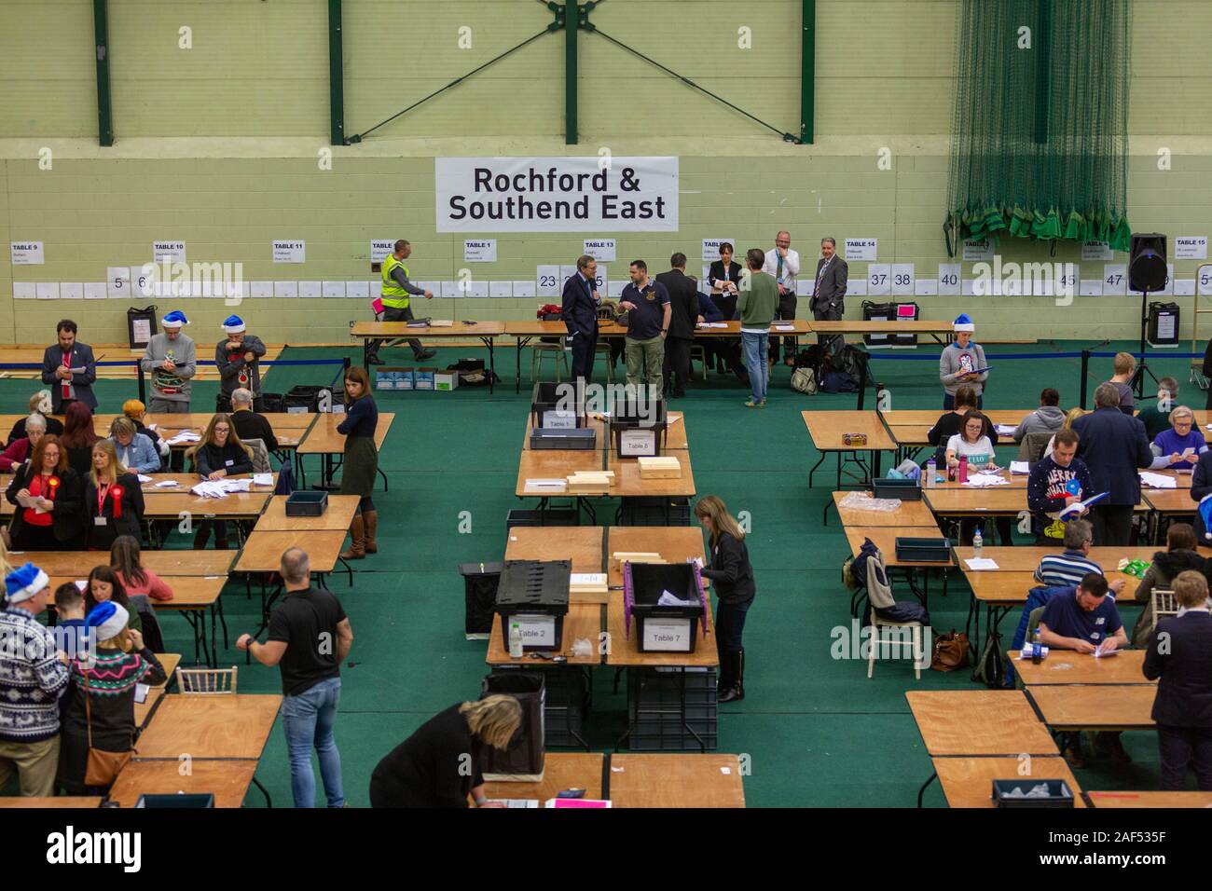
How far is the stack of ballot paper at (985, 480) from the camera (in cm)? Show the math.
Endpoints: (967, 476), (1009, 483)
Physical size ≈ 34.0 cm
Size in the image = √((1009 - 967)² + (483 - 476)²) = 43 px
Focal length ≈ 1490 px
Depth = focal length × physical size / size in the image = 1490 × 34.0 / 43 = 1178.1 cm
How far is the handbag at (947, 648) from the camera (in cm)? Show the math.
Endpoints: (950, 631), (950, 671)
Physical size ≈ 27.6 cm
Size in the image = 671 - 631 = 40 px
Depth = focal length × physical size / size in the image = 1490 × 27.6 / 40 = 1028.1 cm
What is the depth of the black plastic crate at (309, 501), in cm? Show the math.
Endpoints: (285, 503), (327, 503)
Physical size ≈ 32.4 cm
Size in the image = 327 - 285 = 42 px
Depth = focal length × physical size / size in the image = 1490 × 32.4 / 42 = 1149.4 cm
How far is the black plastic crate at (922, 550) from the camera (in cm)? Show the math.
Endpoints: (895, 550), (950, 550)
Physical size ≈ 39.1 cm
Size in the image = 950 - 895 = 55 px
Depth = focal length × physical size / size in the image = 1490 × 39.1 / 55 = 1059.3 cm
